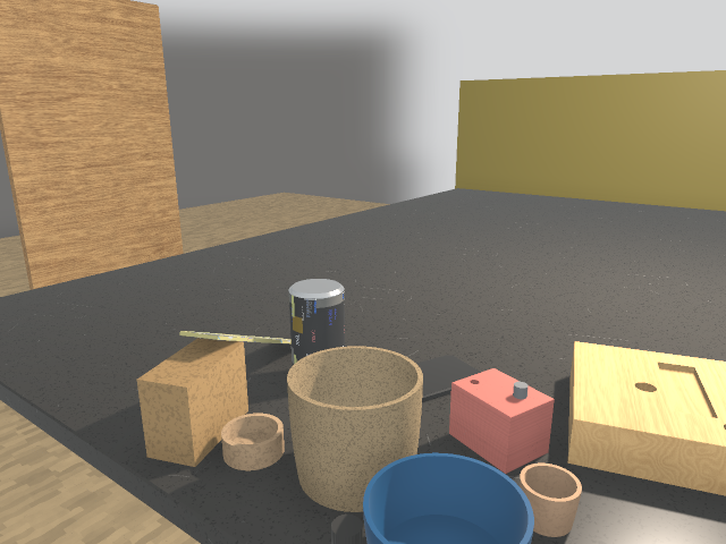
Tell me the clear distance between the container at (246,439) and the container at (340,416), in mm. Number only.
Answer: 20
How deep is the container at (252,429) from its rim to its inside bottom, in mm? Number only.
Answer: 19
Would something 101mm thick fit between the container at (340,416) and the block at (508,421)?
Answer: No
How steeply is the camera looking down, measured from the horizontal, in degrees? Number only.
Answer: 16
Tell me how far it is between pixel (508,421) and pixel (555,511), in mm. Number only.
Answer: 87
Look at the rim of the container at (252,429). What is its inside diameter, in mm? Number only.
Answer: 49
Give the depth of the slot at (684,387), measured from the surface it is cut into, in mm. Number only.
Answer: 7
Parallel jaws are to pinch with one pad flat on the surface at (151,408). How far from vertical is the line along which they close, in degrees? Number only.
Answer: 90
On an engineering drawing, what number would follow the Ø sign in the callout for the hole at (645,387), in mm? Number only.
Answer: 20
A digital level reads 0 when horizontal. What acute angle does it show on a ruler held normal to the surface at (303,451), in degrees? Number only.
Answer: 4
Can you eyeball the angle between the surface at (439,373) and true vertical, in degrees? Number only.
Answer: 90
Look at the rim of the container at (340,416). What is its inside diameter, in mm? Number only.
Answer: 109
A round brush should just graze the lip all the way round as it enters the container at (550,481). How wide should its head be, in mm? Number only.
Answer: 40
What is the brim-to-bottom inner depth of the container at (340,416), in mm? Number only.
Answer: 95
